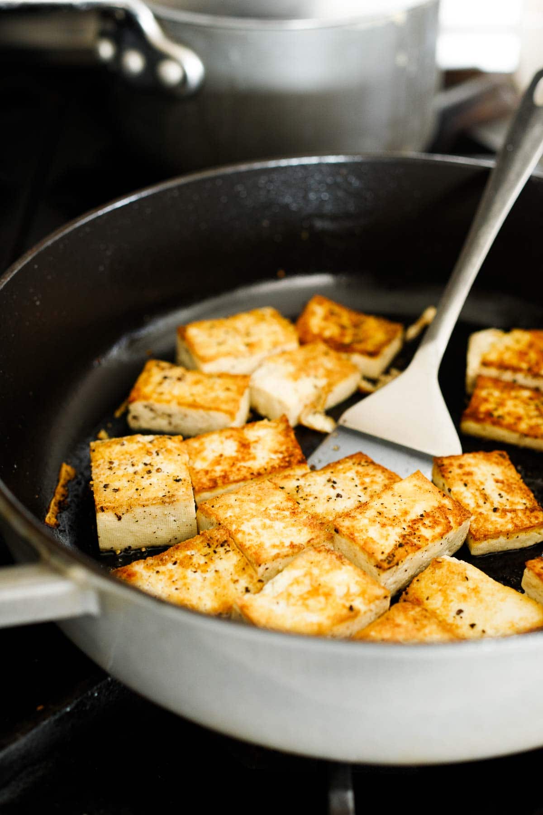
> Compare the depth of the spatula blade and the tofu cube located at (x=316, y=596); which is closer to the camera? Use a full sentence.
Looking at the spatula blade and the tofu cube located at (x=316, y=596), the camera sits closer to the tofu cube.
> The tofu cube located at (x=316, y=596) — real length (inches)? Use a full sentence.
Taking its longest dimension, the tofu cube located at (x=316, y=596) measures about 2 in.
